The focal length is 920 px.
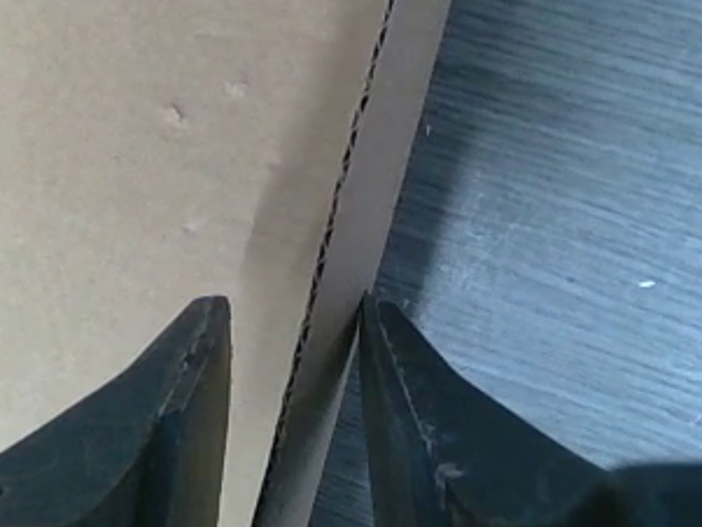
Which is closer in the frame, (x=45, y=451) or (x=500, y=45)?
(x=45, y=451)

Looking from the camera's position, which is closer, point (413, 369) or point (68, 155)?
point (413, 369)

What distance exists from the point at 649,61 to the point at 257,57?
76mm

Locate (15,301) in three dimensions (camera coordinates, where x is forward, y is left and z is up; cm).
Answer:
(21.6, 8.0, -0.9)

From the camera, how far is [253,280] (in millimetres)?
201

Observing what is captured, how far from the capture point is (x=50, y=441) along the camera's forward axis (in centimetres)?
8.8

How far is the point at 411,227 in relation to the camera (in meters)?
0.195

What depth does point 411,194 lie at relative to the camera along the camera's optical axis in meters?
0.192

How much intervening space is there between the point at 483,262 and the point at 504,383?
3.0 cm

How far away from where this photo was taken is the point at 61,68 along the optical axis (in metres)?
0.195

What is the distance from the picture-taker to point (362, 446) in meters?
0.222

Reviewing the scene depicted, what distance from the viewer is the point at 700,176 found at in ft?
0.574

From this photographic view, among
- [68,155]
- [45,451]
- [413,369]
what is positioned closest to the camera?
[45,451]

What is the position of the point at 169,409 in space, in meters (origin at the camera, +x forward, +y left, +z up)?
(0.097, 0.019, -0.015)

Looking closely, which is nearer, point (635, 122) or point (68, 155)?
point (635, 122)

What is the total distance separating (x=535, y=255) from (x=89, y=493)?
0.133 m

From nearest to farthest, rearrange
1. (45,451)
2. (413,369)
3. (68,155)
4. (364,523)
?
1. (45,451)
2. (413,369)
3. (68,155)
4. (364,523)

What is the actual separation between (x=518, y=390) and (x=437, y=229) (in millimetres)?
42

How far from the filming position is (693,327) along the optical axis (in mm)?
189

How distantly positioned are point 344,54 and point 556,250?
5.9 centimetres

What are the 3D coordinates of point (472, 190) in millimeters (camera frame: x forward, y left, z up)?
(188, -25, 15)

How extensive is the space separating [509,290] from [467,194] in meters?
0.023

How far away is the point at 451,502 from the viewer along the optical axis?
0.070m
